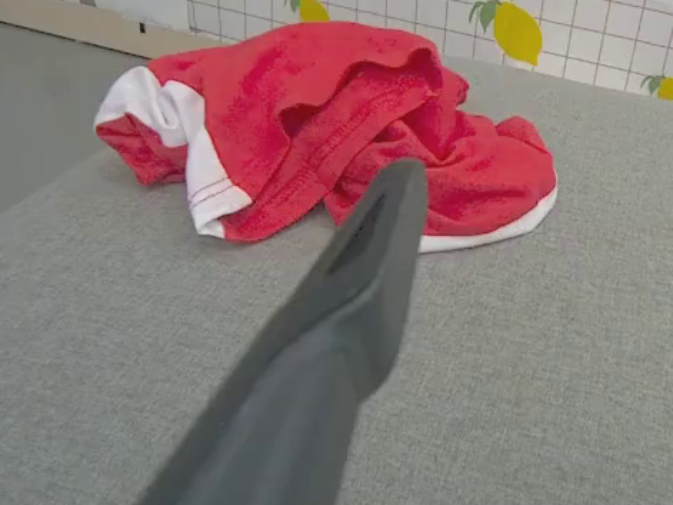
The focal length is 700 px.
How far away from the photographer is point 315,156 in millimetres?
353

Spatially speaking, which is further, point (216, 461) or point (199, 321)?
point (199, 321)

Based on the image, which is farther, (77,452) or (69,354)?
(69,354)

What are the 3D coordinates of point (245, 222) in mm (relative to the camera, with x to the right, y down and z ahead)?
(-42, -16, 361)

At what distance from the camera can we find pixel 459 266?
332 mm

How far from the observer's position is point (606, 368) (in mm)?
278

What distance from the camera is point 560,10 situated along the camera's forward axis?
94.9 cm

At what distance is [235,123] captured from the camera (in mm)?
360

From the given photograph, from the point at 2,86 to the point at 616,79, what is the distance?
1.007 metres

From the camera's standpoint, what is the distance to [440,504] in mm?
250

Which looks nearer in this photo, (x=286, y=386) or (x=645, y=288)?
(x=286, y=386)

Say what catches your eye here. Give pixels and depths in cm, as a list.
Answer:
- garment (320,128): 35.0 cm

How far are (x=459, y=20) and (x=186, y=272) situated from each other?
0.815 metres

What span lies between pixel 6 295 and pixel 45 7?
1.217 m

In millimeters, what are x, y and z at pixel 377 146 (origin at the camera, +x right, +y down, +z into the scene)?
(19, -50, 335)

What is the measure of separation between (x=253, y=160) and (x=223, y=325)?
84 mm

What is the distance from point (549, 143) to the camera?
1.374ft

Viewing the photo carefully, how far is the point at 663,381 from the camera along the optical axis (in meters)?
0.271
